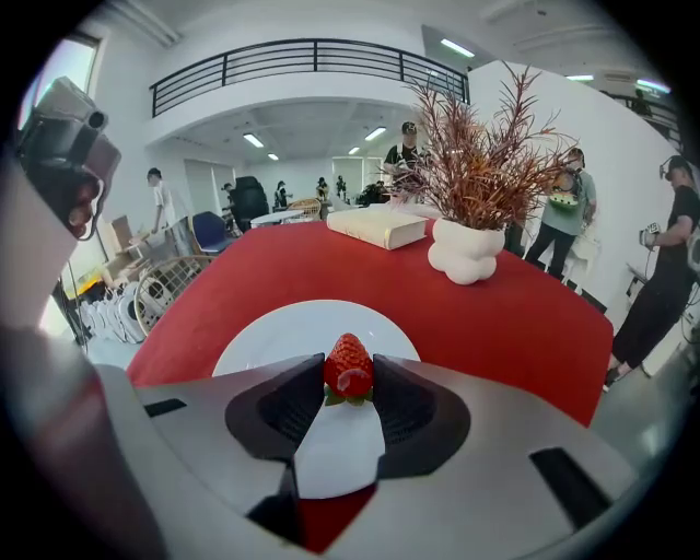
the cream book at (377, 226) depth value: 328 millimeters
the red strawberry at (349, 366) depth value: 92 millimeters
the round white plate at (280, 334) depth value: 139 millimeters
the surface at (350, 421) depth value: 76 millimeters
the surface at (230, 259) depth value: 305 millimeters
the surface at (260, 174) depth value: 4248 millimeters
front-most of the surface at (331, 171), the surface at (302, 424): the surface at (302, 424)
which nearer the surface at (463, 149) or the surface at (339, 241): the surface at (463, 149)
